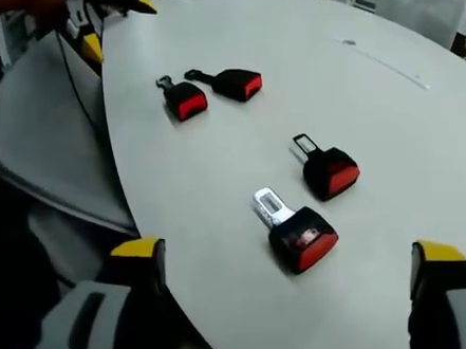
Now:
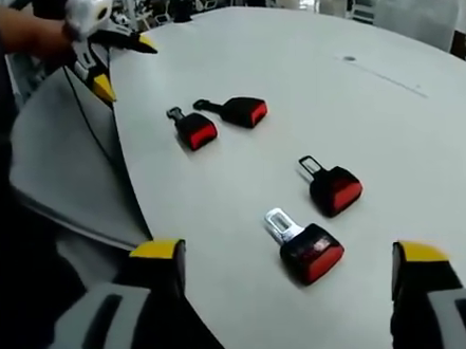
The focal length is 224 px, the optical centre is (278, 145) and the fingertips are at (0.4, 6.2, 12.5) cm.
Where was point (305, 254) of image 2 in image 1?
[297, 240]
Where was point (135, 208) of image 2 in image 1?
[114, 179]
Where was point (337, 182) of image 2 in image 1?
[333, 164]
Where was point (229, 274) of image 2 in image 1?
[213, 258]
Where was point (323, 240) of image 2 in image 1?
[317, 226]
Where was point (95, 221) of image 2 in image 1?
[72, 194]
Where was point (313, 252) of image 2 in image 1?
[306, 238]
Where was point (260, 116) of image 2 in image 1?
[254, 90]
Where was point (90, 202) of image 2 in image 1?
[68, 173]
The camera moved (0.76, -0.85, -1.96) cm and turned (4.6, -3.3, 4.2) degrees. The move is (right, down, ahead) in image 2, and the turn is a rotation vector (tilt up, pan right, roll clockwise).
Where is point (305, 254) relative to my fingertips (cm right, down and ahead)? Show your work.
Match in image 1: (297, 240)
Lens distortion: large, but it has little effect on this depth
Without the rotation = (297, 240) rotated by (-4.6, 3.3, -4.2) degrees = (319, 261)
Parallax in x = 319 - 305 = 14 px
Pixels from centre = 319 - 278 = 41 px
Depth = (focal length * move right - pixels from centre * move ahead) / parallax = (224 * 0.76 - 41 * (-1.96)) / 14 = (170.24 - (-80.36)) / 14 = 250.6 / 14 = 17.9 cm
Right of the camera ≈ 2.3 cm
Down from the camera ≈ 9.5 cm
From the fingertips = (right, down, depth) - fingertips = (2.3, 9.5, 17.9) - (0.4, 6.2, 12.5) = (1.9, 3.3, 5.4) cm
Is that point where the fingertips would close? no
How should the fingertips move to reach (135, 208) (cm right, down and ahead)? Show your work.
Match in image 1: (114, 179)
Lens distortion: too large to triangulate
Depth by eye ≈ 27.0 cm
Right of the camera ≈ -20.9 cm
Down from the camera ≈ 9.2 cm
From the fingertips = (right, down, depth) - fingertips = (-20.9, 9.2, 27.0) - (0.4, 6.2, 12.5) = (-21.3, 3.0, 14.5) cm
Is that point where the fingertips would close? no
